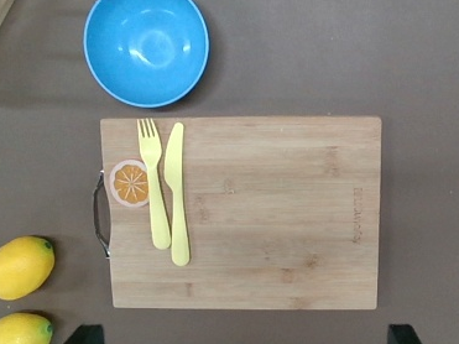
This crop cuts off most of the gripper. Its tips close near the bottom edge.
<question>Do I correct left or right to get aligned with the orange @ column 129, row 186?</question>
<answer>Left</answer>
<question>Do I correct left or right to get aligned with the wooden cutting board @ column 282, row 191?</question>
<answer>Right</answer>
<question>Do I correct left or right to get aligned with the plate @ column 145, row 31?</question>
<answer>Left</answer>
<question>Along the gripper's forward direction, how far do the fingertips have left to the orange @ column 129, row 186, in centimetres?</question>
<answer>40.1cm</answer>
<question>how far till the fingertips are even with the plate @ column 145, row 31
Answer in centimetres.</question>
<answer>39.1cm</answer>
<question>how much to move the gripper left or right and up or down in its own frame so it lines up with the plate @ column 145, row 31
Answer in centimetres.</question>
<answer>Left by 13.9cm, then up by 16.6cm</answer>
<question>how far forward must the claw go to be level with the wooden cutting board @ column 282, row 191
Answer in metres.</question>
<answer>0.399m</answer>
